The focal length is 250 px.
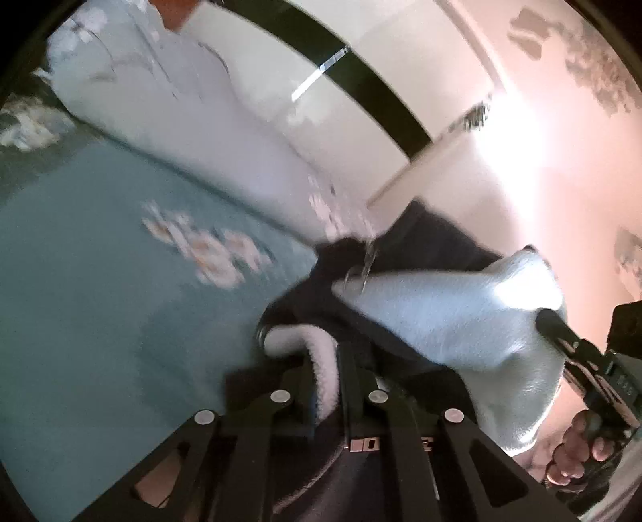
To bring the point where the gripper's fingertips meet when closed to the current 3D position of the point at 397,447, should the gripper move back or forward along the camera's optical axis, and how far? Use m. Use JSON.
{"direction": "back", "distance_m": 0.079}

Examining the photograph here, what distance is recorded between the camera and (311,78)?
45.94 inches

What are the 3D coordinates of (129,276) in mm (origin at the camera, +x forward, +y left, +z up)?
(208, 211, 5)

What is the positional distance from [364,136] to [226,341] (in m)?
1.727

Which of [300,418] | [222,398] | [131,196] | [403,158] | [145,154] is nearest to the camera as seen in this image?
[300,418]

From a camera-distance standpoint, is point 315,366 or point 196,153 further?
point 196,153

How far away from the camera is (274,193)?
514 millimetres

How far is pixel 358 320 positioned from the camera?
134 mm

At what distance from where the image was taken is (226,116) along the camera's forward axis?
2.252 ft

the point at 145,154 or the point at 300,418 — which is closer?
the point at 300,418

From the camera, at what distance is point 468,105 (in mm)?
1371

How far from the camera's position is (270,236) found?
0.488 metres

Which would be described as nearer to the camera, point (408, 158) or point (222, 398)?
point (222, 398)

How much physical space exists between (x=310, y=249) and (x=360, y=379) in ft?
1.677

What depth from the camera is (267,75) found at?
1081mm

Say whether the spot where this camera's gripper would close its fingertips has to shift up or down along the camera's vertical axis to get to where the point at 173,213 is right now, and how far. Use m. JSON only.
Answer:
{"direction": "up", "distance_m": 0.139}

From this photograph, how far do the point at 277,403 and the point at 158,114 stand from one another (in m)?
0.581

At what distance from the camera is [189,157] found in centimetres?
39.0

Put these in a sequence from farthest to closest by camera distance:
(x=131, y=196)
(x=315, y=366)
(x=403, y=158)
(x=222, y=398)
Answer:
(x=403, y=158) > (x=131, y=196) > (x=222, y=398) > (x=315, y=366)

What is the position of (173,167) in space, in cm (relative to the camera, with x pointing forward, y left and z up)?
(38.7, 30.0, 22.7)

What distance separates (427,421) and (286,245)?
0.475 metres

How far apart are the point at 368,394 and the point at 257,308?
274mm

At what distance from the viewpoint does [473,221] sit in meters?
1.961

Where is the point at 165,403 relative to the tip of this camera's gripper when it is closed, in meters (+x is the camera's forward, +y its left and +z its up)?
(0.031, 0.136, -0.071)

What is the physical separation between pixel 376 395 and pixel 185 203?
1.358 ft

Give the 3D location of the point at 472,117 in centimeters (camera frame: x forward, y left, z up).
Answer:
(151.5, -131.6, 143.9)

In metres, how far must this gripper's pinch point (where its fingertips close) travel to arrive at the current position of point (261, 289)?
0.250
